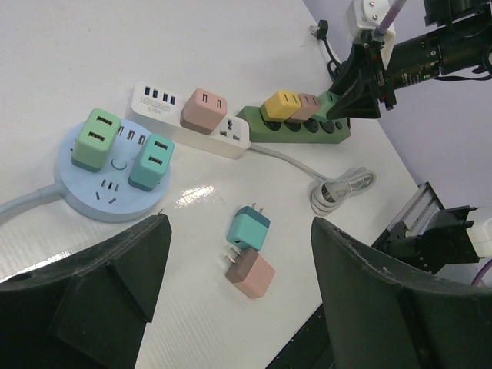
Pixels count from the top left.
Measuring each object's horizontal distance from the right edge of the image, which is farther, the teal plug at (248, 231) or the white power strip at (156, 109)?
the white power strip
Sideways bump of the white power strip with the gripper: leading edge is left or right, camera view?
left
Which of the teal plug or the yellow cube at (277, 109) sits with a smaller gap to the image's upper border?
the yellow cube
